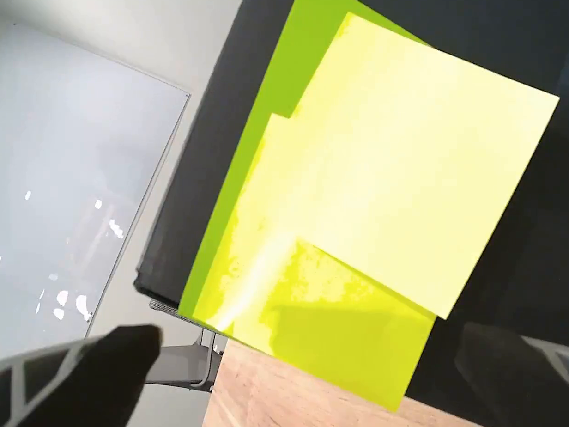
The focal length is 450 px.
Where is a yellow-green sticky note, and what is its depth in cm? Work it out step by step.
Position in the image: (425, 137)
Endpoints: (346, 264), (451, 56)
Size in the image = sqrt((451 - 346)**2 + (264 - 56)**2) = 233 px
Physical size ~ 7.6 cm
Distance = focal length * physical size / size in the image = 450 * 7.6 / 233 = 14.7 cm
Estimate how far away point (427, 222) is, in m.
0.14
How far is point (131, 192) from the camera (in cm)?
262.7
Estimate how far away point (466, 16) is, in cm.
14.9
